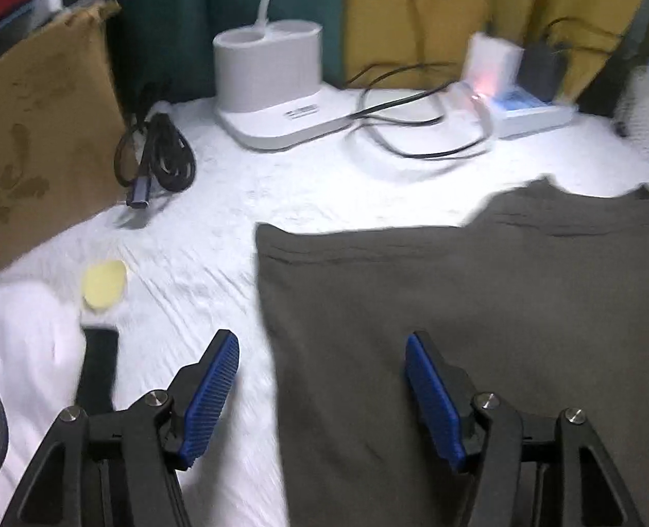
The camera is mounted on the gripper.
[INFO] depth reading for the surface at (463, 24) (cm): 21.0
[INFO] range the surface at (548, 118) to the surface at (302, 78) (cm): 26.0
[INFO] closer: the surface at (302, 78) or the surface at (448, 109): surface at (302, 78)
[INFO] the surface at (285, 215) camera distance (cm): 17.7
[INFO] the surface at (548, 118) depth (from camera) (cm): 25.1
